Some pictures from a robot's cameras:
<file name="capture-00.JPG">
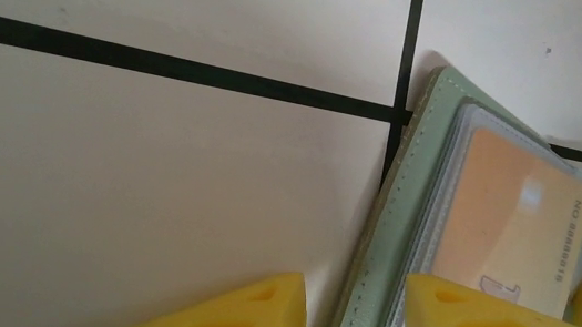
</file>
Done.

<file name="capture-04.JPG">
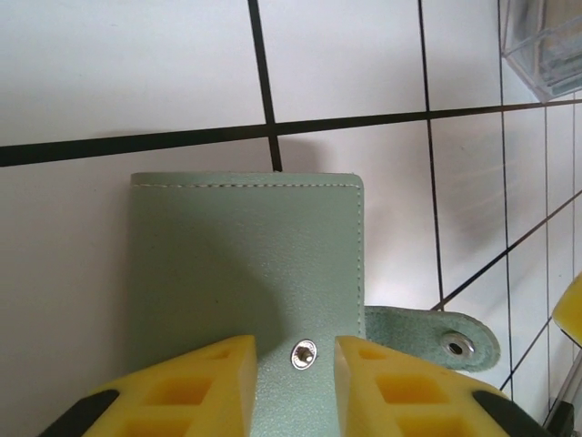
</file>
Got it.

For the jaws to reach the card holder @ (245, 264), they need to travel 1.2 centimeters left, 2.5 centimeters up and 0.3 centimeters forward.
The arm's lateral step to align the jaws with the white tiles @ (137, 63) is 3.9 centimeters left.
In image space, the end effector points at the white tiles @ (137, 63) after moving up.
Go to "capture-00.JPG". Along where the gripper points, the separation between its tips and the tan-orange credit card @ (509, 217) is 2.7 centimeters.
